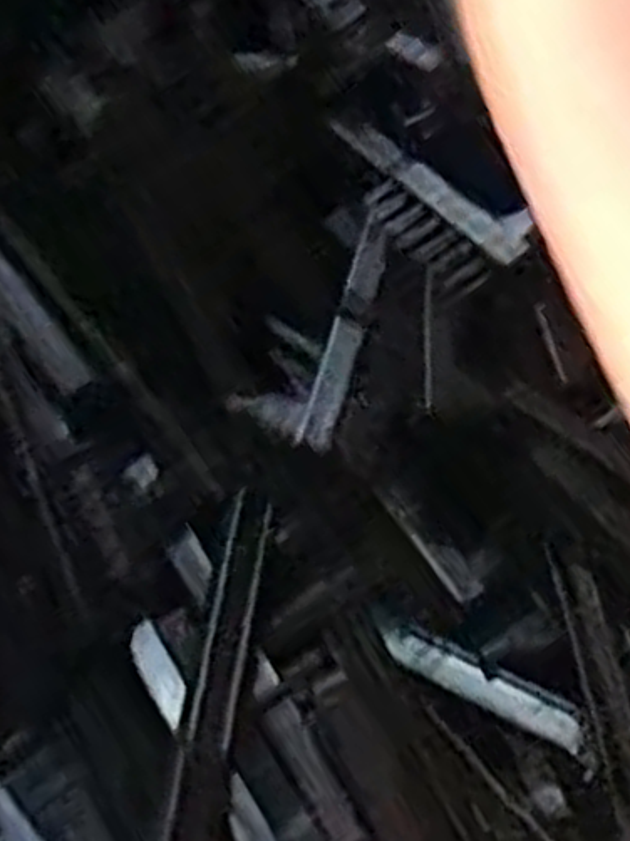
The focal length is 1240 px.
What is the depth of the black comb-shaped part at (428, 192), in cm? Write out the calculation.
Edges: (333, 129), (530, 237)
Physical size ≈ 9.2 cm
Size in pixels = √((530 − 333)² + (237 − 129)²) = 225 px
Depth = focal length × physical size ÷ size in pixels = 1240 × 9.2 ÷ 225 = 50.7 cm
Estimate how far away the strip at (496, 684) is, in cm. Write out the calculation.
Edges: (380, 633), (588, 738)
Physical size ≈ 8.9 cm
Size in pixels = √((588 − 380)² + (738 − 633)²) = 233 px
Depth = focal length × physical size ÷ size in pixels = 1240 × 8.9 ÷ 233 = 47.4 cm
